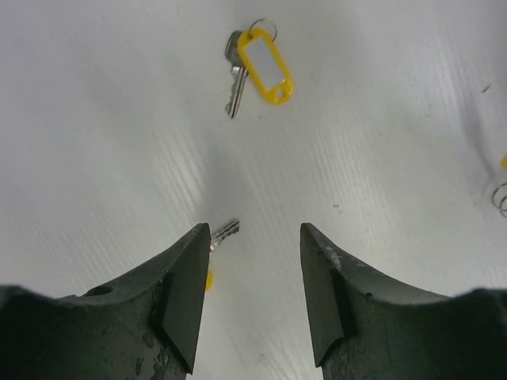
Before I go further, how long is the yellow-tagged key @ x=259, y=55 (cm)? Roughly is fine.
5 cm
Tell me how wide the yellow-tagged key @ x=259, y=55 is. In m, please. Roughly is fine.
0.02 m
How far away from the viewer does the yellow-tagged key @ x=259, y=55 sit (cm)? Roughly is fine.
19 cm
